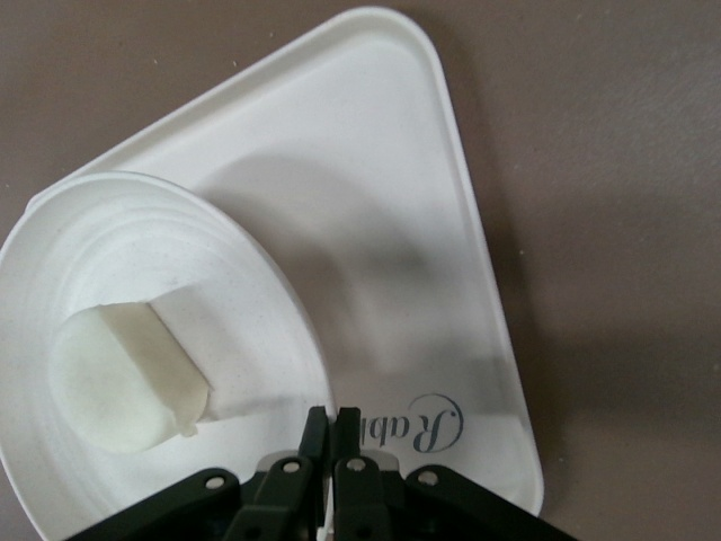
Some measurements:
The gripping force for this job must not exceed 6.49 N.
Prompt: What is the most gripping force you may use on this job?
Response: I may use at most 6.49 N of gripping force.

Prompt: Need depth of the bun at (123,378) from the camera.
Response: It's roughly 17.6cm from the lens.

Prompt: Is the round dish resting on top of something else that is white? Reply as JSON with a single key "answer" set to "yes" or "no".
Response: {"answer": "yes"}

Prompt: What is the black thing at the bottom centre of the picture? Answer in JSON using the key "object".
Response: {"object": "gripper"}

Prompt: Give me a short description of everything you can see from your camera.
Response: A white tray with rounded corners and some dark script lettering lies on a brown surface. A round white dish holding a pale, rounded piece with a flat cut-looking side overlaps the tray on the left. My black gripper fingers reach in from the bottom edge.

